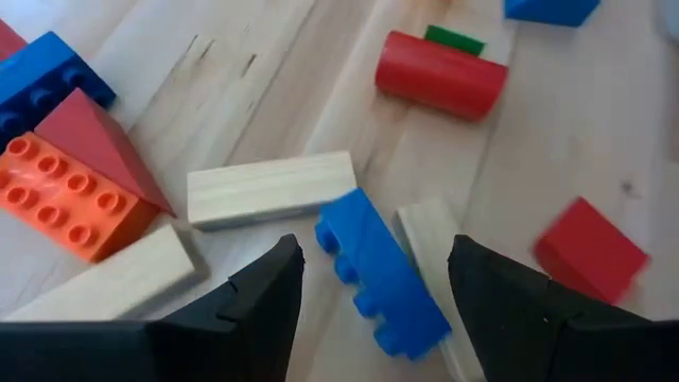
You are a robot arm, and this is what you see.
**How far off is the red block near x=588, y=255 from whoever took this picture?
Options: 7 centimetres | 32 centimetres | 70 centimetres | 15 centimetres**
15 centimetres

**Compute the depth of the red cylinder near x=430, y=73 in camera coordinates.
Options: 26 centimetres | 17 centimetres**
17 centimetres

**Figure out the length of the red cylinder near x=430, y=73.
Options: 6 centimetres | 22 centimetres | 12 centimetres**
6 centimetres

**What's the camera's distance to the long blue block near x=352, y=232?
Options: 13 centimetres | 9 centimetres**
13 centimetres

